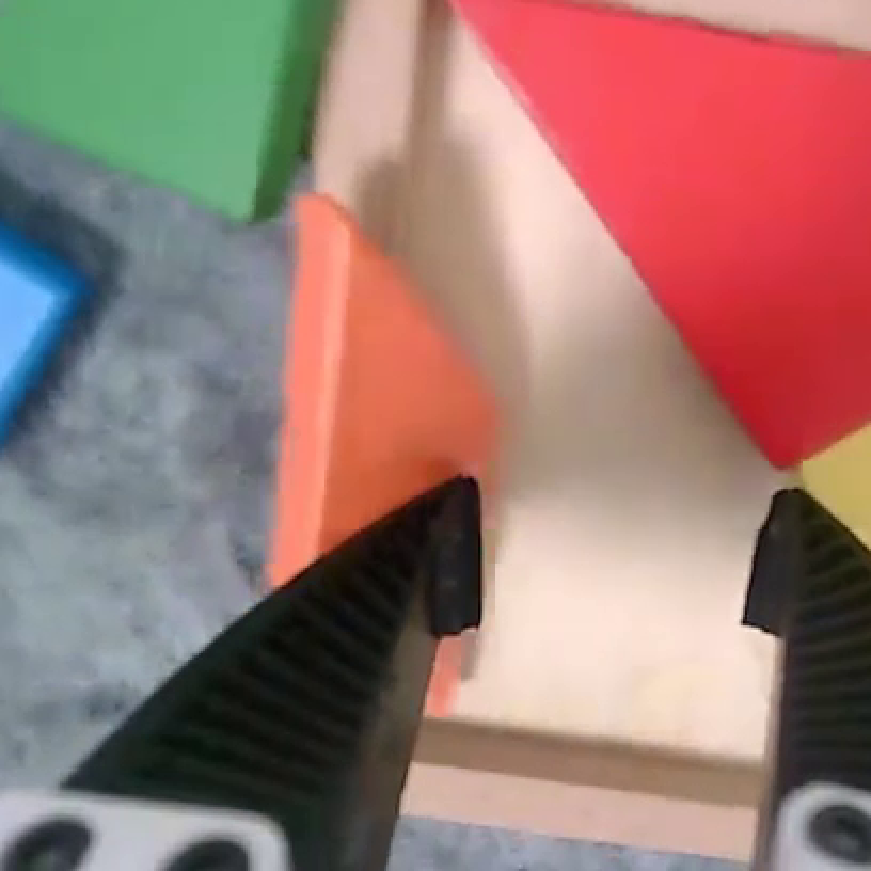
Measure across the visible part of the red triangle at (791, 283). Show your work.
Actual span ≈ 4.8 cm
Edges: (760, 446), (836, 49)
Span in the image = √((836 − 760)² + (446 − 49)²) = 404 px
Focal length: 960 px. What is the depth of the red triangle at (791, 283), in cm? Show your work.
Depth = focal length × actual span ÷ span in the image = 960 × 4.8 ÷ 404 = 11.4 cm
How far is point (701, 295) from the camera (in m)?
0.117
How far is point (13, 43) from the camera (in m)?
0.104
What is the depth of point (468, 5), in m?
0.108
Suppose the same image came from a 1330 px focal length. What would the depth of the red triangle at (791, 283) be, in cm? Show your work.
Depth = focal length × actual span ÷ span in the image = 1330 × 4.8 ÷ 404 = 15.8 cm
